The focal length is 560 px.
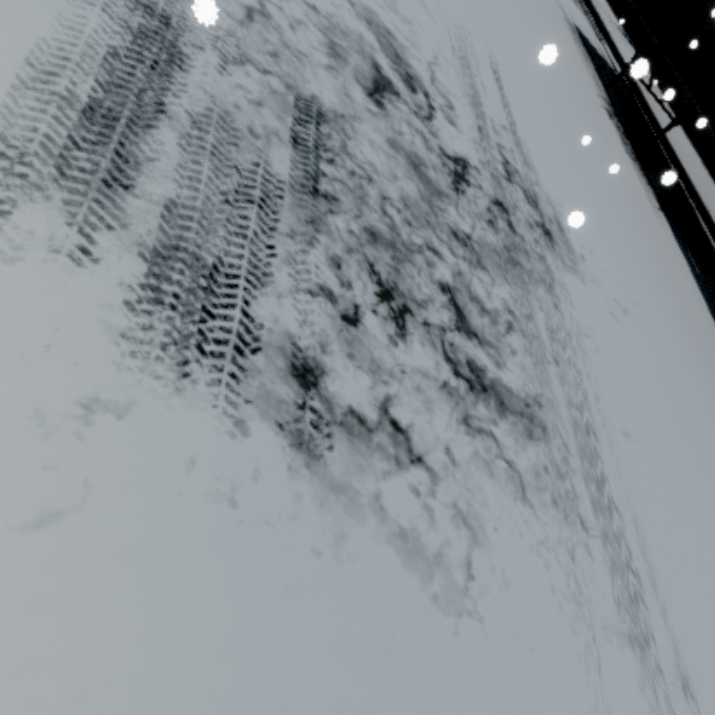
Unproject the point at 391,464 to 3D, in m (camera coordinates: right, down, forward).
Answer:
(0.16, 0.53, 2.65)

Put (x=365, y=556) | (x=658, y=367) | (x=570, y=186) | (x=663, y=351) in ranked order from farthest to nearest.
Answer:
(x=570, y=186)
(x=663, y=351)
(x=658, y=367)
(x=365, y=556)

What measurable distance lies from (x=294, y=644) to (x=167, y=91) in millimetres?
2781

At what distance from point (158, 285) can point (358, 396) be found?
106 centimetres

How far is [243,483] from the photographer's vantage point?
6.77 ft

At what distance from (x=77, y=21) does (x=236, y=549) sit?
267 centimetres

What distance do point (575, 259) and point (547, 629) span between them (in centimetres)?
454

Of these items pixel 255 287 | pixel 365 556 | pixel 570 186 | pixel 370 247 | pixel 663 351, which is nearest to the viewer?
pixel 365 556

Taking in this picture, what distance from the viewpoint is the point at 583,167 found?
29.5 ft

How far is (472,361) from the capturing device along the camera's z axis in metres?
3.69

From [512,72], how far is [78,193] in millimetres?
8265

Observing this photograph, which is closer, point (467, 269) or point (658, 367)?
point (467, 269)

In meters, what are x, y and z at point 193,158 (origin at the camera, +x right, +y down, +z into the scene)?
(-0.83, -0.97, 2.90)

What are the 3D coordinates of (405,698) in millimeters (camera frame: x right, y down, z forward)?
(186, 1320, 1999)

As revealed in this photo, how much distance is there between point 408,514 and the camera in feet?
8.35

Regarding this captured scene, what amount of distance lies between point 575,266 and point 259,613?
17.9 ft

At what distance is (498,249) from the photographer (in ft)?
16.5

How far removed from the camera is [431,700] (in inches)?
81.3

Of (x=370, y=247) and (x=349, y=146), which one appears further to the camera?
(x=349, y=146)

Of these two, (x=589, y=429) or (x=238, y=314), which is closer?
(x=238, y=314)

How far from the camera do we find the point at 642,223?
32.7 ft

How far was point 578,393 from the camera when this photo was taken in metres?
4.56

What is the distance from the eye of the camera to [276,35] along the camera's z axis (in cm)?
427
